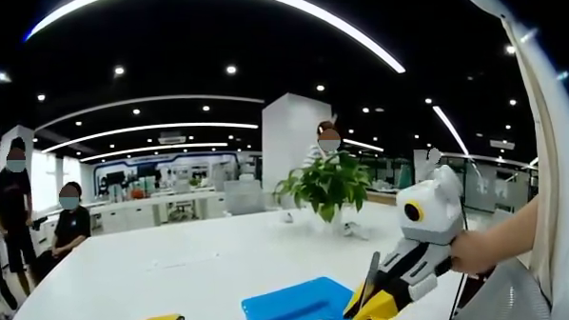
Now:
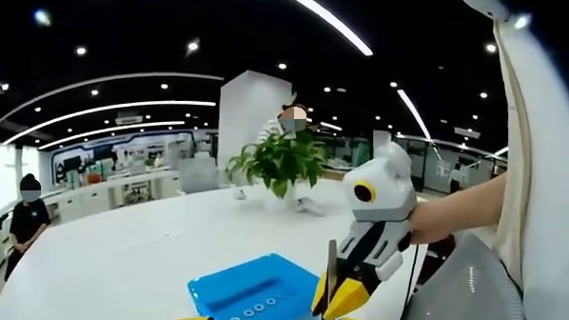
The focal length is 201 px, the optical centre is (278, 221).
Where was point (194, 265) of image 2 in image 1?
[244, 285]
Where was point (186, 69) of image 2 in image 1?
[226, 92]
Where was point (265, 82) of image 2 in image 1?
[306, 104]
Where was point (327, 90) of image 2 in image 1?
[366, 110]
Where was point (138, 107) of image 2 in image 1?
[181, 127]
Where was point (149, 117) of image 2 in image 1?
[192, 138]
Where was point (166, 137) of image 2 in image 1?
[209, 158]
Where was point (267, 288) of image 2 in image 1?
[318, 309]
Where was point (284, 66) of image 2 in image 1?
[321, 87]
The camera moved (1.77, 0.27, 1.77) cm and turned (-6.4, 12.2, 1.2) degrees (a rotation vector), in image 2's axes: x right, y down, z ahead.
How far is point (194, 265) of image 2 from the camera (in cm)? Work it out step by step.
Same point in image 1: (244, 285)
Lens distortion: too large to triangulate
Estimated depth: about 40.4 cm
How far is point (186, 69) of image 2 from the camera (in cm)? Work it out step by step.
Same point in image 1: (226, 92)
Lens distortion: too large to triangulate
Estimated depth: about 258.9 cm
